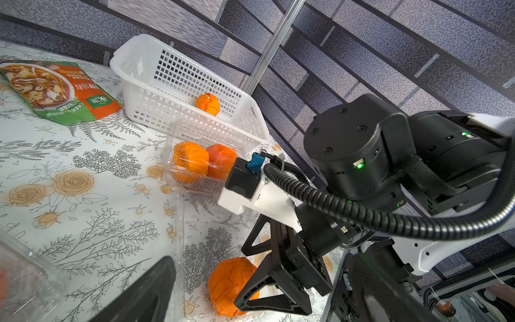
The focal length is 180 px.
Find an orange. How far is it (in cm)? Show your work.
Position in the image: (190, 154)
Edge pixels: (191, 142), (191, 182)
Span in pixels = 182 − 142 = 40 px
Real span ≈ 7.2 cm
Distance from the camera = focal length × real span ÷ span in pixels = 180 × 7.2 ÷ 40 = 32.4 cm
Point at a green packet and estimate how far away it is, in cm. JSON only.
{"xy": [61, 93], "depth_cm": 31.0}
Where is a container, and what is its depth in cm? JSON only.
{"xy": [165, 81], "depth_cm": 52.2}
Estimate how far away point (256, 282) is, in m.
0.18
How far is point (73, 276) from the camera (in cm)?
19.1
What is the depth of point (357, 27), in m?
0.64
